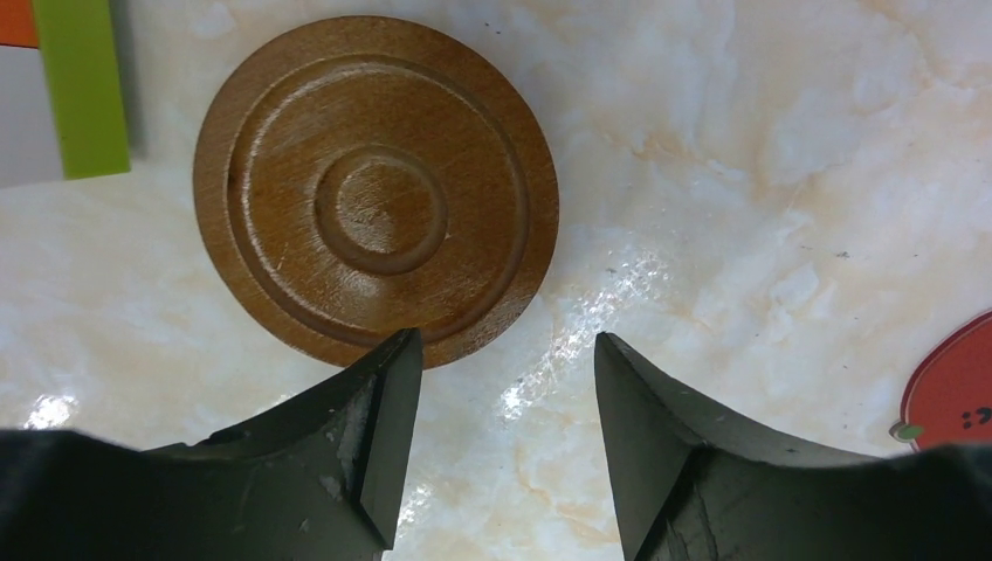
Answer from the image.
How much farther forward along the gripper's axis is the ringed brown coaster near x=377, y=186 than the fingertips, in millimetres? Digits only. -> 40
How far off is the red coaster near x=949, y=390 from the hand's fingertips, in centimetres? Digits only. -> 18.2
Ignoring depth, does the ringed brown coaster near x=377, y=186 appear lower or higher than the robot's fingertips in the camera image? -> higher
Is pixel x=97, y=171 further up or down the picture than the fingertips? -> up
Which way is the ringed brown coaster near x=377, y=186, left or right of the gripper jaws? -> left
